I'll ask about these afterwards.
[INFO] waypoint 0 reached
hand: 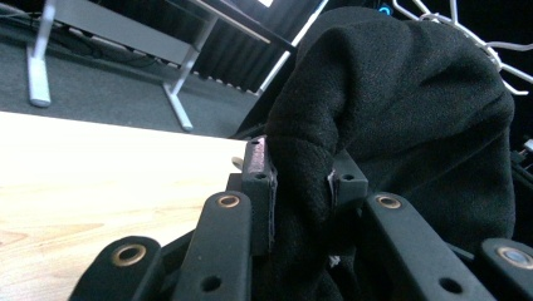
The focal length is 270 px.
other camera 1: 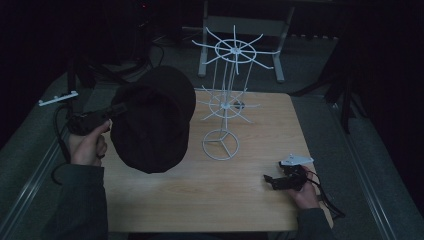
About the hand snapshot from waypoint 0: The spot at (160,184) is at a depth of 43.8 cm.
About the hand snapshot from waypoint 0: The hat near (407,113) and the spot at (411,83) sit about 2.4 cm from each other.
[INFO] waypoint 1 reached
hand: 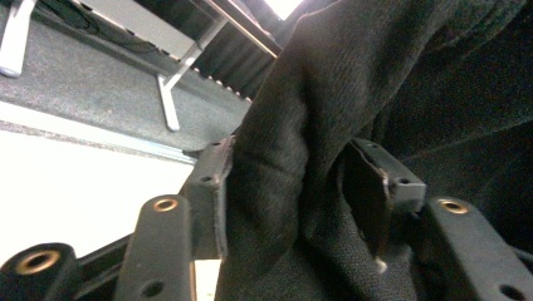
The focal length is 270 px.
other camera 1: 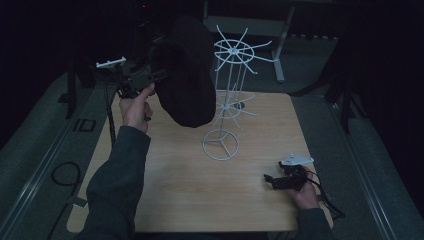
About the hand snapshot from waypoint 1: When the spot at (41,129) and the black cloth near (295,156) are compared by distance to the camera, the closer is the black cloth near (295,156).
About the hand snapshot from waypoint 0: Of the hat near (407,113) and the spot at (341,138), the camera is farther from the hat near (407,113).
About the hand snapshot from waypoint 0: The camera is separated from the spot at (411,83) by 9.7 cm.
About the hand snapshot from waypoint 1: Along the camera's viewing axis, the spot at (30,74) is 111.6 cm out.
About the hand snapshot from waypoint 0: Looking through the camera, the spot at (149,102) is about 168.3 cm away.
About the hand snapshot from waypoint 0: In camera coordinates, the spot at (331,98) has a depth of 8.7 cm.
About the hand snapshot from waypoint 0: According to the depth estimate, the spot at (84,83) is 146.1 cm from the camera.
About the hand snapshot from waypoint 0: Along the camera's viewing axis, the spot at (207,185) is 50.3 cm out.
